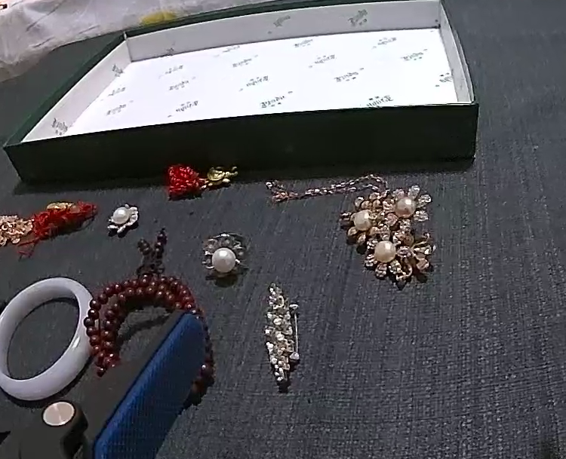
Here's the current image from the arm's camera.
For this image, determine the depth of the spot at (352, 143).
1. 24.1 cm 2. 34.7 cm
1
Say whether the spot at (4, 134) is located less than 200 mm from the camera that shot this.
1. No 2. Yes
1
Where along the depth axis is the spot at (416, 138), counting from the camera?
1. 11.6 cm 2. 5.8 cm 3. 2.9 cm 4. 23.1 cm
4
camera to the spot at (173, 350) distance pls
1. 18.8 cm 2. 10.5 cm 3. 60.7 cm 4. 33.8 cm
2
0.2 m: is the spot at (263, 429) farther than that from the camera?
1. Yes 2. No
2
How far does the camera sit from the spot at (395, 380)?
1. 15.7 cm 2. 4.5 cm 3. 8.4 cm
1
